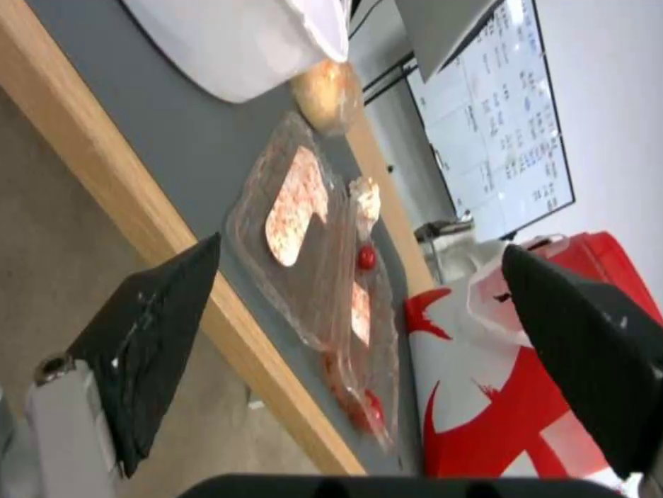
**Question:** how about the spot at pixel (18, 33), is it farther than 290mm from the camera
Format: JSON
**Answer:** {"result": false}

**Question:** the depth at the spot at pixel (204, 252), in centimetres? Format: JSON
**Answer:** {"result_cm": 10.6}

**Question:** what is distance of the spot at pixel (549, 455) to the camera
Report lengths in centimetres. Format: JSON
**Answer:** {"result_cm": 35.0}

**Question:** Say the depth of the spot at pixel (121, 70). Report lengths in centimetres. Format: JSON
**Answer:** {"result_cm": 18.4}

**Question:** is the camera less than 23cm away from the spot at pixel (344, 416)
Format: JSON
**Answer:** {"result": false}

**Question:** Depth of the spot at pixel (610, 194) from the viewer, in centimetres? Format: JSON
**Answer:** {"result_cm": 284.1}

